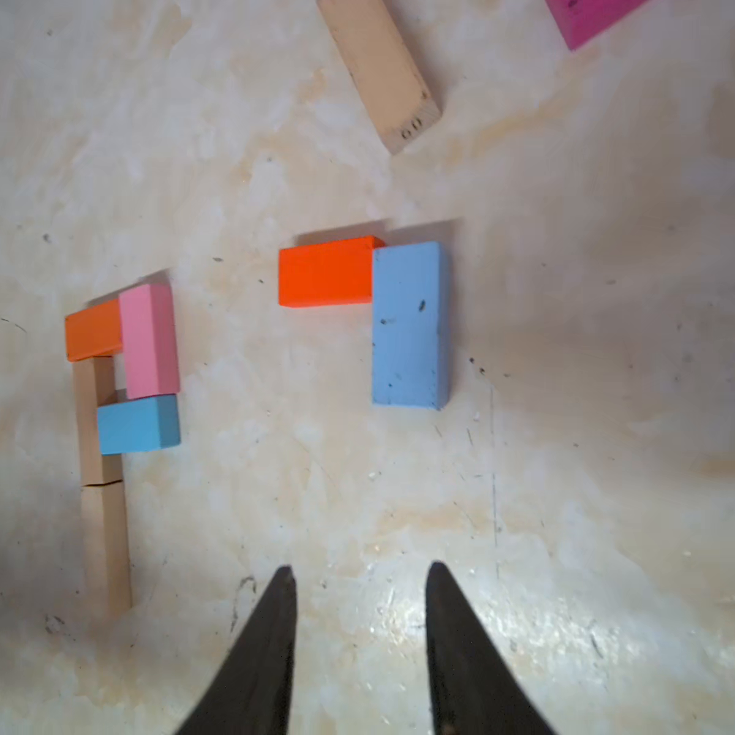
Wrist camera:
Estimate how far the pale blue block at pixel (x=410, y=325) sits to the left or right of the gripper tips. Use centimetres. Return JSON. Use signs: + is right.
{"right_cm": 2.2}
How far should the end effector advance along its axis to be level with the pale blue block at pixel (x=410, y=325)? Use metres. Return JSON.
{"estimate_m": 0.088}
